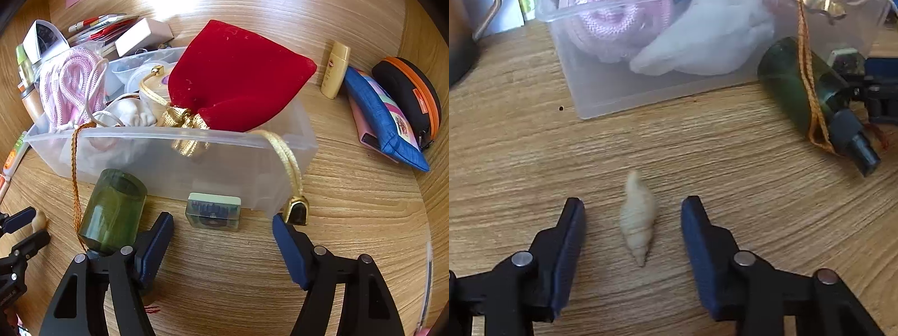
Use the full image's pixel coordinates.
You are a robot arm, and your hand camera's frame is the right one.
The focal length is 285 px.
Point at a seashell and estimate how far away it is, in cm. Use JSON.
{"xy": [637, 221], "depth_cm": 12.2}
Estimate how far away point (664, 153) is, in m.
0.151
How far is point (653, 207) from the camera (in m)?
0.128
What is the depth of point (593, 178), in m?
0.142
